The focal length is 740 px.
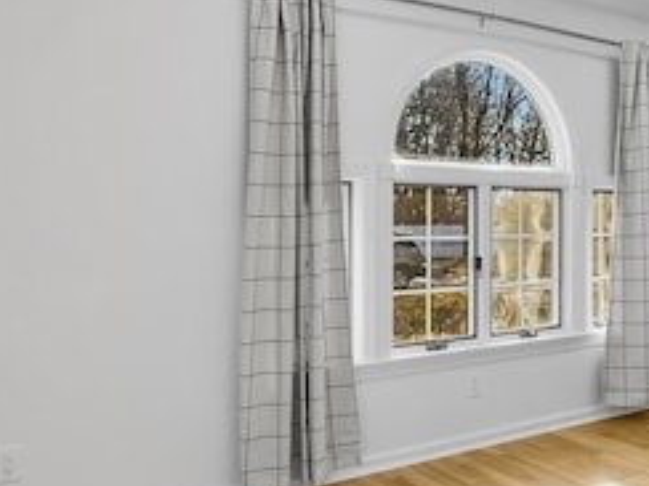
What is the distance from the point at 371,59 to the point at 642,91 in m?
1.71

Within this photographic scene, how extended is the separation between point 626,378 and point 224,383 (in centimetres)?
226

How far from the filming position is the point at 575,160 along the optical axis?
13.3 ft

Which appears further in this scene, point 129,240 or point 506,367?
point 506,367

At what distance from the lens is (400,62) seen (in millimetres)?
3565

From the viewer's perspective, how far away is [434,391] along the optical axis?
12.1 ft

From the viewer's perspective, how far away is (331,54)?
10.8 feet

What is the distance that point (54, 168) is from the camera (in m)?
3.01

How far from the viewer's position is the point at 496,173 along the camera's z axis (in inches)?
152

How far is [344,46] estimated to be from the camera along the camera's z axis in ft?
11.3

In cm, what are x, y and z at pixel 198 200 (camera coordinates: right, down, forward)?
(-47, -17, 322)

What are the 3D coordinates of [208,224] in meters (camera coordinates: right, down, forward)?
(-0.43, -0.07, 3.24)

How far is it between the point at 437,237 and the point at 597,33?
1587 mm

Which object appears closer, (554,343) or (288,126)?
(288,126)

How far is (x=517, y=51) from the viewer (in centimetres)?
388

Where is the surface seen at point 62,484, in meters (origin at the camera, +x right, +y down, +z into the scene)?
(-0.92, 0.90, 3.02)

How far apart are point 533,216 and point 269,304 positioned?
1.69m

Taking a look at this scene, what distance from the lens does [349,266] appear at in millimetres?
3498

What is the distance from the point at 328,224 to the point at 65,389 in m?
1.17

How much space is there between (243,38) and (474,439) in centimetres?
223

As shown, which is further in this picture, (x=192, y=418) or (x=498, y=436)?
(x=498, y=436)
